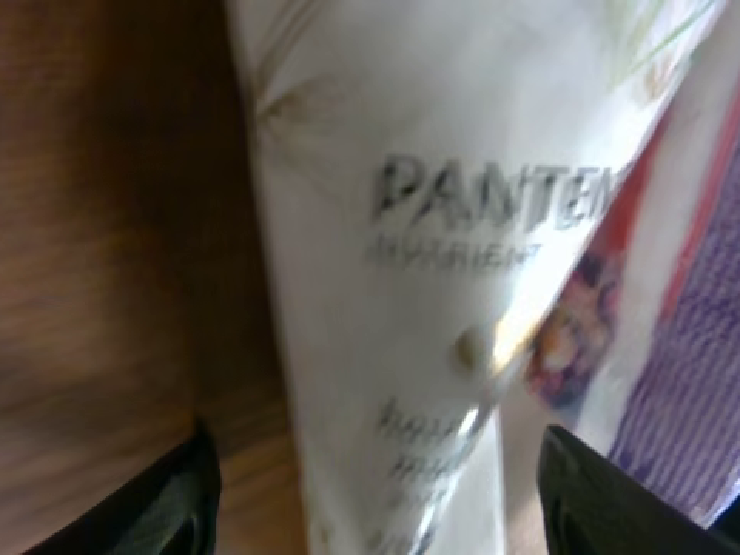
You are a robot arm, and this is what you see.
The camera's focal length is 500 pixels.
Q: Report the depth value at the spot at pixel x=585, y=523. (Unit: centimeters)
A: 7.0 centimeters
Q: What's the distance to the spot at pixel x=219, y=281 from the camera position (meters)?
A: 0.082 meters
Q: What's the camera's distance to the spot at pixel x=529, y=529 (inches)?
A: 9.0 inches
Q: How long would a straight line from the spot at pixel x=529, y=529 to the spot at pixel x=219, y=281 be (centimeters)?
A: 21.1 centimeters
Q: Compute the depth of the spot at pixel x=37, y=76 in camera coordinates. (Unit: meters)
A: 0.057 meters
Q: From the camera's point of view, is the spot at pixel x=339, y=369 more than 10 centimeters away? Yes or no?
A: no
